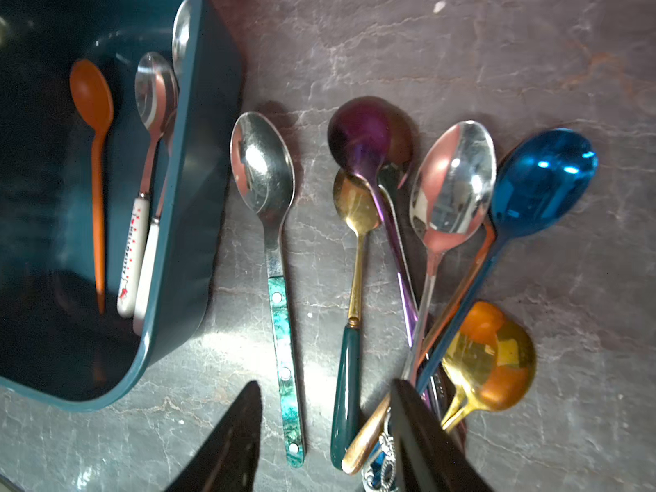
[request] What's the camera depth reading for the spot at x=465, y=340?
[reply] 15.9 cm
[request] What's the camera depth reading for the spot at x=227, y=392?
[reply] 19.9 cm
[request] What's the camera depth reading for the spot at x=520, y=459?
[reply] 16.3 cm
[request] What's the camera depth reading for the spot at x=293, y=157?
[reply] 19.0 cm
[request] What's the camera depth reading for the spot at x=502, y=149?
[reply] 16.4 cm
[request] What's the camera depth reading for the spot at x=343, y=445?
[reply] 17.2 cm
[request] How far from the camera would you say the spot at x=288, y=381 is?
[reply] 18.3 cm
[request] dist the spot at x=465, y=340 to the spot at x=520, y=459?
[reply] 7.3 cm
